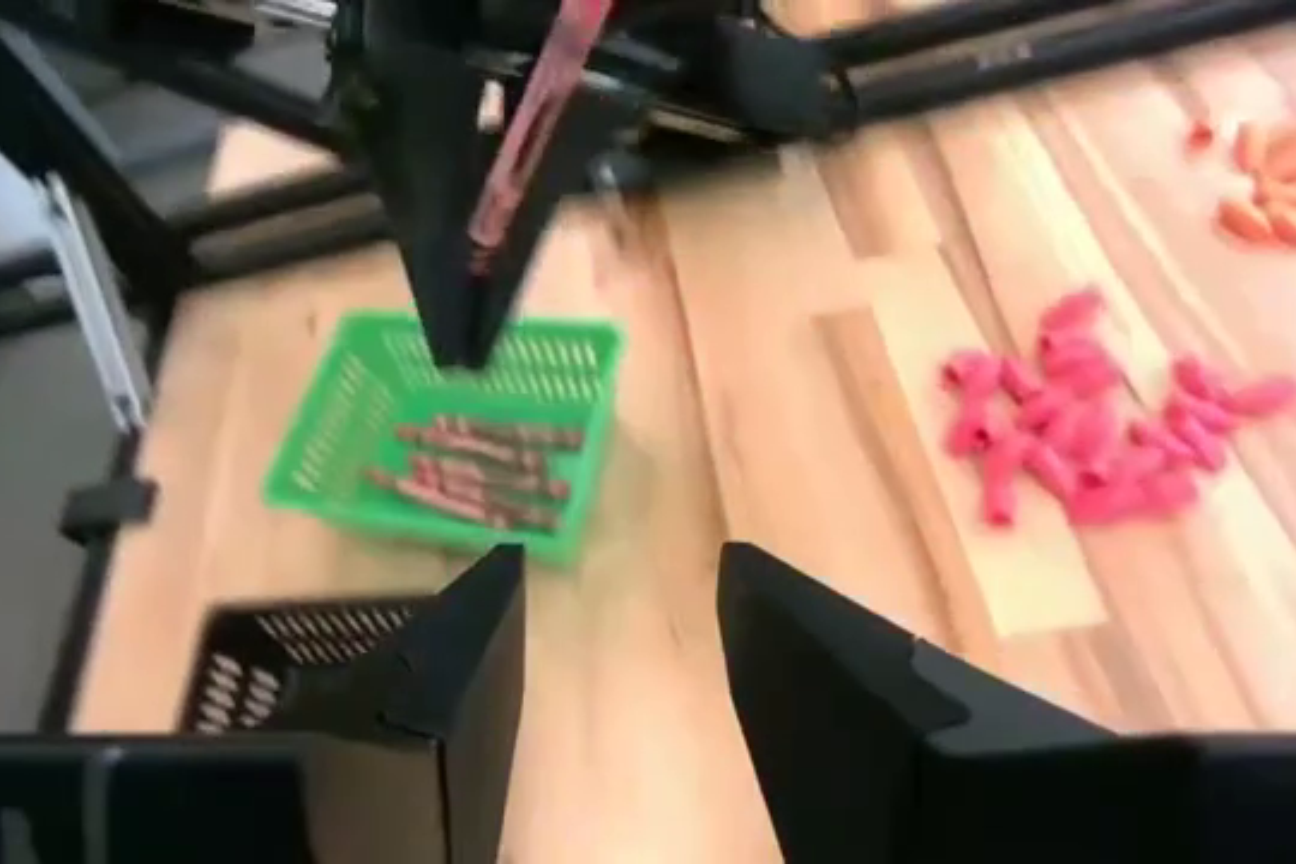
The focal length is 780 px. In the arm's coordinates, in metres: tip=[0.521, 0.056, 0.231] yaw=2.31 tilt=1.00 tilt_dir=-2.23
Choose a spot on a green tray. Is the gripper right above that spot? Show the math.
Green tray: at (339, 433)
Spot straight below the gripper: (743, 832)
Gap right in the image ≈ -0.176 m
Gap up in the image ≈ 0.186 m
Image right, in the arm's axes = (cos(yaw), sin(yaw)) = (cos(2.31), sin(2.31)) = (-0.674, 0.739)
Image up, in the arm's axes = (-sin(yaw), cos(yaw)) = (-0.739, -0.674)
Move = gap right × image right + gap up × image up = -0.176 × (-0.674, 0.739) + 0.186 × (-0.739, -0.674) = (-0.019, -0.255) m
Target = tip + move = (0.521, 0.056) + (-0.019, -0.255) = (0.502, -0.199) m
Distance to move = √((-0.019)² + (-0.255)²) = 0.256 m
Lined up (within 0.02 m)? 0.256 ≥ 0.02, so no
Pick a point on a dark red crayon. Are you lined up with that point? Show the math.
Dark red crayon: at (519, 126)
Spot straight below the gripper: (743, 832)
Gap right in the image ≈ -0.021 m
Gap up in the image ≈ 0.122 m
Image right, in the arm's axes = (cos(yaw), sin(yaw)) = (cos(2.31), sin(2.31)) = (-0.674, 0.739)
Image up, in the arm's axes = (-sin(yaw), cos(yaw)) = (-0.739, -0.674)
Move = gap right × image right + gap up × image up = -0.021 × (-0.674, 0.739) + 0.122 × (-0.739, -0.674) = (-0.076, -0.098) m
Target = tip + move = (0.521, 0.056) + (-0.076, -0.098) = (0.445, -0.042) m
Distance to move = √((-0.076)² + (-0.098)²) = 0.124 m
Lined up (within 0.02 m)? 0.124 ≥ 0.02, so no
